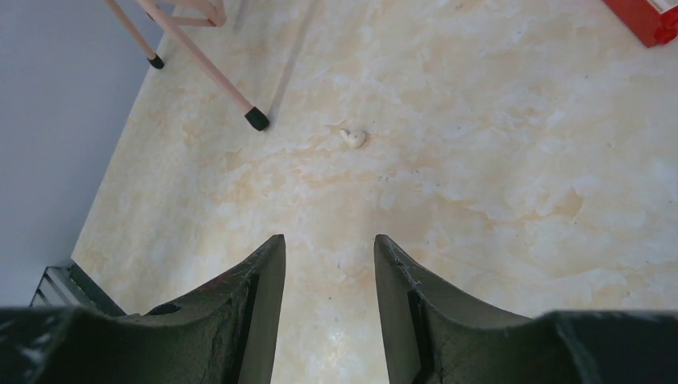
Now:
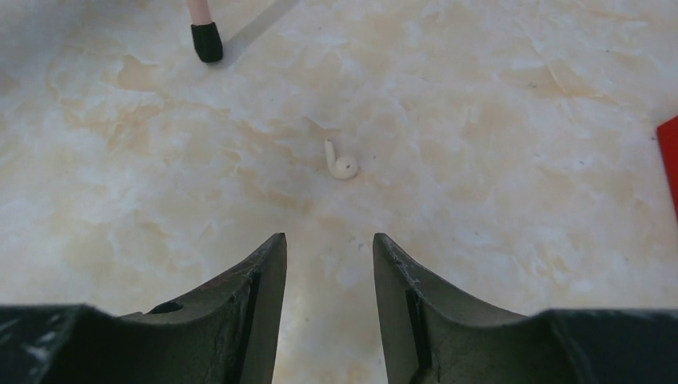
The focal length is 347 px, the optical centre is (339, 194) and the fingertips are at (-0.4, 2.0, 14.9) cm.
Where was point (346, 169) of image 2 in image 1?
[356, 139]
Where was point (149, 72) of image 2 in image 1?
[239, 154]
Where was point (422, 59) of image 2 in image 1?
[378, 44]
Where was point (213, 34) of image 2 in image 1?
[257, 112]
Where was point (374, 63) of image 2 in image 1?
[351, 68]
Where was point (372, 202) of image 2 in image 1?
[382, 148]
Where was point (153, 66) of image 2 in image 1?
[240, 150]
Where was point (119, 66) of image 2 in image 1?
[225, 161]
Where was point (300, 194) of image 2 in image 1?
[340, 170]
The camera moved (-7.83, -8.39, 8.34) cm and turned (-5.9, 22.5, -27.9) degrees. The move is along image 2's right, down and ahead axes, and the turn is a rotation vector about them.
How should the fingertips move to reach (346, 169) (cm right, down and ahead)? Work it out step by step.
Match in image 1: (356, 139)
Lens distortion: small
Without the rotation = (356, 139) rotated by (5.9, -22.5, 27.9) degrees = (255, 81)
Disparity in x = 255 - 346 = -91 px
Pixels from centre = 255 - 339 = -84 px
Depth = (focal length × move right - pixels from centre × move ahead) / disparity = (347 × (-7.83) - (-84) × 8.34) / (-91) = (-2717.01 - (-700.56)) / (-91) = -2016.45 / (-91) = 22.2 cm
Right of the camera = (x - centre x) × depth / focal length = (346 - 339) × 22.2 / 347 = 0.4 cm
Down from the camera = (y - centre y) × depth / focal length = (169 - 194) × 22.2 / 347 = -1.6 cm
Offset = (right, down, depth) - fingertips = (0.4, -1.6, 22.2) - (-0.4, 2.0, 14.9) = (0.8, -3.6, 7.3) cm
Would closing now pinch that exact spot? no
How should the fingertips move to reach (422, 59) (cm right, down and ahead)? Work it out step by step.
Match in image 1: (378, 44)
Lens distortion: small
Without the rotation = (378, 44) rotated by (5.9, -22.5, 27.9) degrees = (322, 6)
Disparity in x = 322 - 422 = -100 px
Pixels from centre = 322 - 339 = -17 px
Depth = (focal length × move right - pixels from centre × move ahead) / disparity = (347 × (-7.83) - (-17) × 8.34) / (-100) = (-2717.01 - (-141.78)) / (-100) = -2575.23 / (-100) = 25.8 cm
Right of the camera = (x - centre x) × depth / focal length = (422 - 339) × 25.8 / 347 = 6.2 cm
Down from the camera = (y - centre y) × depth / focal length = (59 - 194) × 25.8 / 347 = -10.0 cm
Offset = (right, down, depth) - fingertips = (6.2, -10.0, 25.8) - (-0.4, 2.0, 14.9) = (6.6, -12.0, 10.9) cm
Would closing now pinch that exact spot? no
